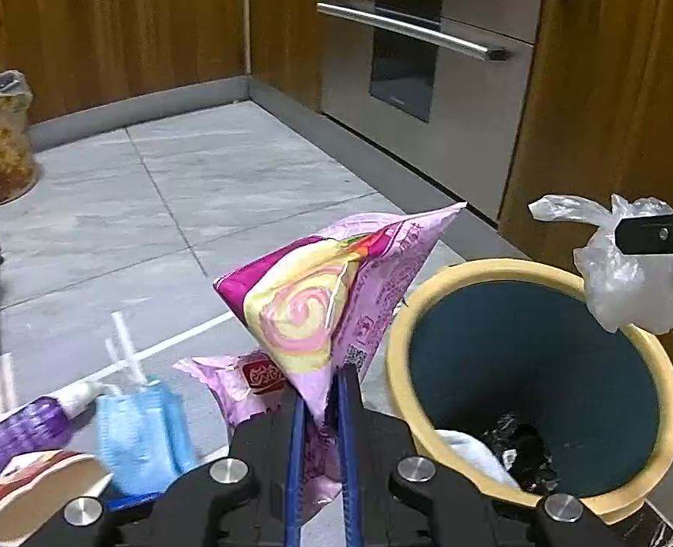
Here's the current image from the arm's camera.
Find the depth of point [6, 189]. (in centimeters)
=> Approx. 96.9 centimeters
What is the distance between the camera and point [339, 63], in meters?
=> Approx. 1.009 meters
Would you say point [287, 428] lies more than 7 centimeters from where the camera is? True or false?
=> True
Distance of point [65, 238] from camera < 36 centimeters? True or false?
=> False
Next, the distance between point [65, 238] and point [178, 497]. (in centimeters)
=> Approx. 98.5 centimeters
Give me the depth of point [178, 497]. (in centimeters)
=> Approx. 6.8 centimeters
